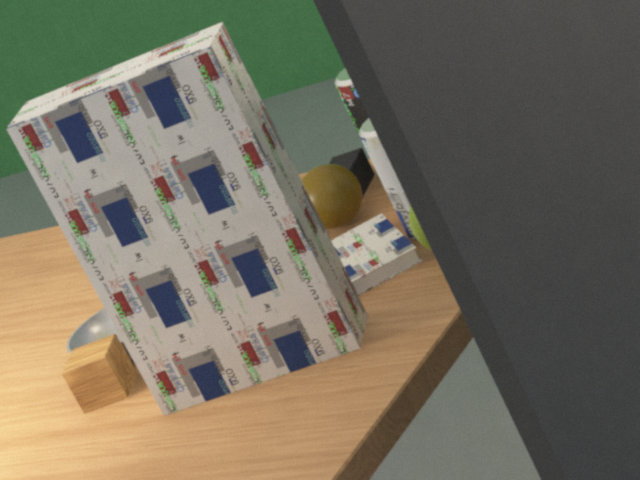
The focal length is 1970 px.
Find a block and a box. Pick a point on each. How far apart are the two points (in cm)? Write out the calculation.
Block: pixel (99, 373), depth ≈ 186.6 cm
Box: pixel (191, 221), depth ≈ 170.7 cm
Difference across the image ≈ 17.3 cm
Depth difference = 186.6 - 170.7 = 15.9 cm
Total distance = sqrt(difference across the image^2 + depth difference^2) = sqrt(17.3^2 + 15.9^2) = 23.5 cm
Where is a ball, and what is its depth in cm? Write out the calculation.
Position in the image: (333, 194)
Edges: (322, 165), (350, 221)
Span in pixels = sqrt((350 - 322)^2 + (221 - 165)^2) = 63 px
Actual span ≈ 6.4 cm
Distance from the camera = focal length * actual span / span in pixels = 1970 * 6.4 / 63 = 200.1 cm
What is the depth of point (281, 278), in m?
1.718
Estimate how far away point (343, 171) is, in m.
2.005
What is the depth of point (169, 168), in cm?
168.8
